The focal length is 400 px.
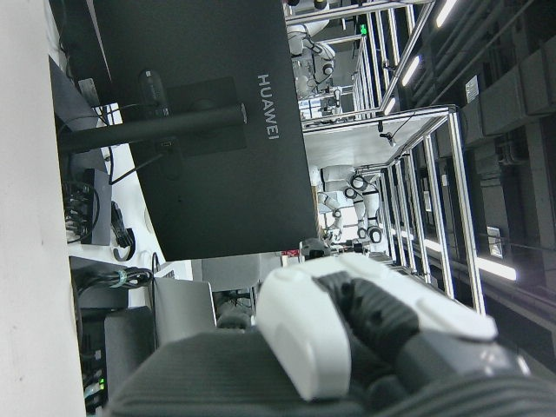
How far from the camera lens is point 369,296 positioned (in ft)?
0.328

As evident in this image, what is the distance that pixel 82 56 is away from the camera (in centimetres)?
74.4

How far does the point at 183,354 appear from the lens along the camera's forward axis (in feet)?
0.329

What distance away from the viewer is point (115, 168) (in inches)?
34.28

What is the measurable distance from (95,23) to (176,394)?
779 millimetres

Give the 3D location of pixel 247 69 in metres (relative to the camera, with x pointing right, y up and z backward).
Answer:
(-0.053, 0.233, -0.662)

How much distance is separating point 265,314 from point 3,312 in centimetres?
44.8

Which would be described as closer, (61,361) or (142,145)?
(61,361)

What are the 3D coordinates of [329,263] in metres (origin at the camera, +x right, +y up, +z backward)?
(0.015, -0.015, -0.119)

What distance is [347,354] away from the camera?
83 mm

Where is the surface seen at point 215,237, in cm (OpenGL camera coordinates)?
(-12.5, -5.1, -78.5)

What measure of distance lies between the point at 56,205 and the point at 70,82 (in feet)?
0.928

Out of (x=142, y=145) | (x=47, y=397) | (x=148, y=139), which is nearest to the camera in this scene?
(x=47, y=397)

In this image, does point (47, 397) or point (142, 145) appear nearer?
point (47, 397)

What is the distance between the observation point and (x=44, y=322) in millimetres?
490

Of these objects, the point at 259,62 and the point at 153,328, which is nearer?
the point at 259,62

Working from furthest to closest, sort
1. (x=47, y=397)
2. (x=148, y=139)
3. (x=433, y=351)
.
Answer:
(x=148, y=139)
(x=47, y=397)
(x=433, y=351)

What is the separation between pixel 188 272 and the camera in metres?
1.349

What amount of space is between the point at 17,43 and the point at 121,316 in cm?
48.2

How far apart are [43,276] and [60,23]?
482 millimetres

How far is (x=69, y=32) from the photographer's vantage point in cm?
72.8

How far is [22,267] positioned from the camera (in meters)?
0.466
